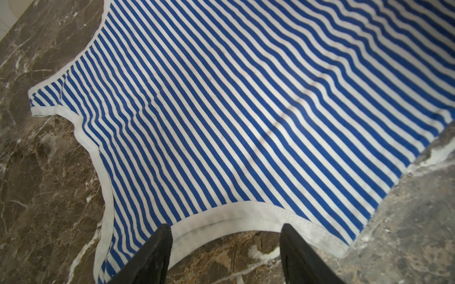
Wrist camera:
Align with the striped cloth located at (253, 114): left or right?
right
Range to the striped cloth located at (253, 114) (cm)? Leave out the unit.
15.6
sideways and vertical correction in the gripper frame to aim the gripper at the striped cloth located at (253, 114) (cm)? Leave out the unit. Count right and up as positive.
(2.8, 3.9)
